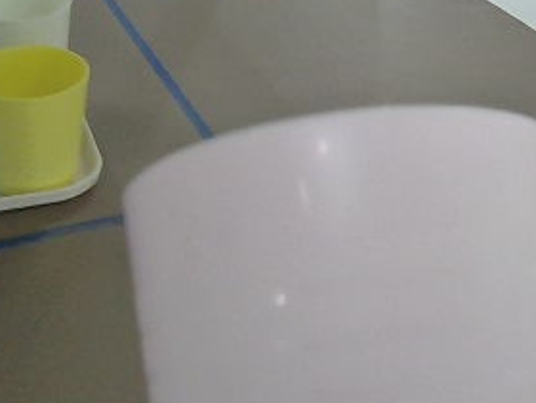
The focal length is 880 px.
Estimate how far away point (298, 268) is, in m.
0.120
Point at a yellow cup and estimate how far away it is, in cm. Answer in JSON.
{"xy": [18, 106], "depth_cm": 53.8}
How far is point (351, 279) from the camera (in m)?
0.119
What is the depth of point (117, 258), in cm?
54.6
